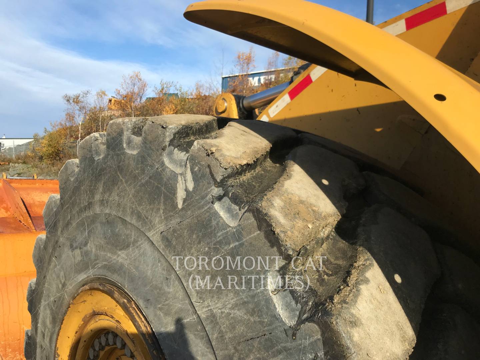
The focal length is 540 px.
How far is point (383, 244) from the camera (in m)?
2.104
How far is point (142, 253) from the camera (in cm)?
232.2
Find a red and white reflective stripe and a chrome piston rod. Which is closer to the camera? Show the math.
Red and white reflective stripe: at (294, 92), depth: about 331.7 cm
Chrome piston rod: at (263, 97), depth: about 403.2 cm
Depths: 331.7 < 403.2
Answer: red and white reflective stripe
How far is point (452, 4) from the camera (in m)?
2.539
